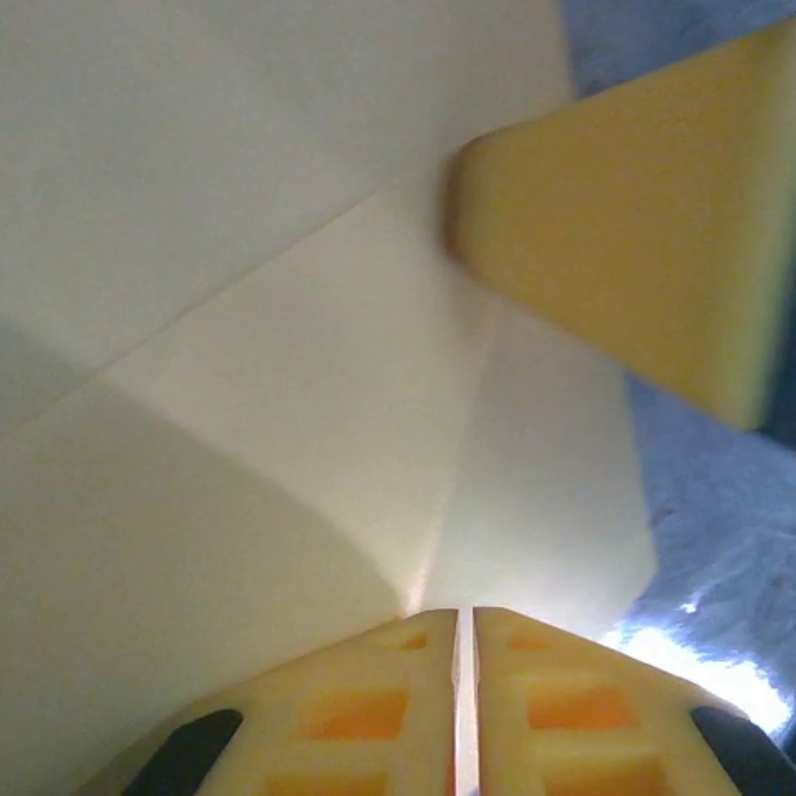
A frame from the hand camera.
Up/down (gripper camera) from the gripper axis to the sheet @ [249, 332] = up
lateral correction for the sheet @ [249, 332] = 0.02 m left
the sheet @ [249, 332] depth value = 0.07 m
